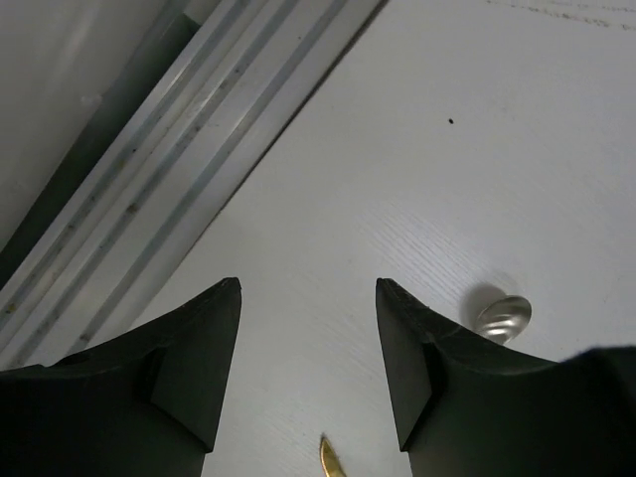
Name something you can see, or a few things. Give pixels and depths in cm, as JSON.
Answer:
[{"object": "side rail", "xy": [169, 169], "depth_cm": 31.0}, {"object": "silver spoon", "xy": [502, 316], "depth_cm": 30.3}]

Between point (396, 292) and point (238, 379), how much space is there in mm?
225

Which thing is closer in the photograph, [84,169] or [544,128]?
[544,128]

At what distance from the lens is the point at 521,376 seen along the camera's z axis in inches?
1.66

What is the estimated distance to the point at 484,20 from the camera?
0.309m

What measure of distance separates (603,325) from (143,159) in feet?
1.378

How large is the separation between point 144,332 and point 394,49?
29.1 cm

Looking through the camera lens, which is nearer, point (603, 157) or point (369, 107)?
point (369, 107)

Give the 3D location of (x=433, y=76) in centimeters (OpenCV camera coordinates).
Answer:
(9.0, -13.4, 30.8)

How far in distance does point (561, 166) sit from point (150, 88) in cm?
36.1

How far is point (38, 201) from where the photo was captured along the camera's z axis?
334 mm

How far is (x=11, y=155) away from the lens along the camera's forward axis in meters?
0.272

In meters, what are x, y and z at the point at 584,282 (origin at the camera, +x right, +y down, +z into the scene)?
(0.230, 0.034, 0.335)

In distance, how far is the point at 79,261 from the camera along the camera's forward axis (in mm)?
312

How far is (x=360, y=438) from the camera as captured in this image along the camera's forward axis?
1.059 feet

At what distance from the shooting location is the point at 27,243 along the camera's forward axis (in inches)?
13.45

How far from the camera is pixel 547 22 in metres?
0.314

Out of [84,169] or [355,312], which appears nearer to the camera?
[355,312]
